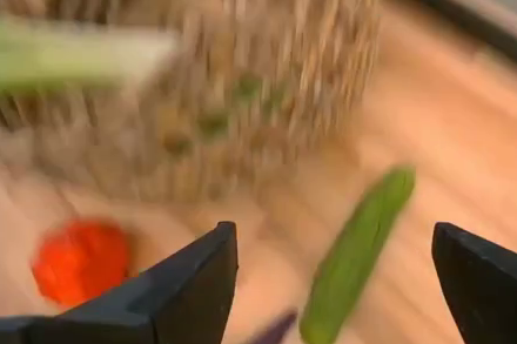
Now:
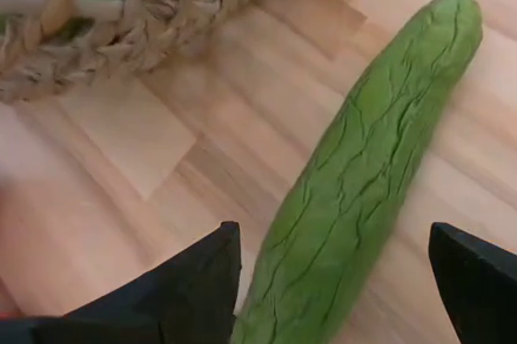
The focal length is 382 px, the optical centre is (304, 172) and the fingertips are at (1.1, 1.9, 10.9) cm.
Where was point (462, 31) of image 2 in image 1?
[407, 181]
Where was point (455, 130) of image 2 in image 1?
[401, 226]
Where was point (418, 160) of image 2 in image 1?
[384, 240]
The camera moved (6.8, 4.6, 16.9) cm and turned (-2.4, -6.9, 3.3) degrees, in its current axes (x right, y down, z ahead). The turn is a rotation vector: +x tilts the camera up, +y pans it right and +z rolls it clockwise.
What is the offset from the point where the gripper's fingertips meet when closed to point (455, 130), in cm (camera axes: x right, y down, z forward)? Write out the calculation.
Match in image 1: (401, 226)
Lens distortion: small
With the camera's turn undone = (401, 226) rotated by (2.4, 6.9, -3.3) degrees = (454, 204)
Parallax in y = 204 - 130 = 74 px
Pixels from centre = 204 - 172 = 32 px
Depth = (focal length * move down - pixels from centre * move ahead) / parallax = (382 * 4.6 - 32 * 16.9) / 74 = (1757.2 - 540.8) / 74 = 1216.4 / 74 = 16.4 cm
Right of the camera = (x - centre x) * depth / focal length = (455 - 304) * 16.4 / 382 = 6.5 cm
Down from the camera = (y - centre y) * depth / focal length = (130 - 172) * 16.4 / 382 = -1.8 cm
Offset = (right, down, depth) - fingertips = (6.5, -1.8, 16.4) - (1.1, 1.9, 10.9) = (5.4, -3.7, 5.5) cm
Between the fingers? no
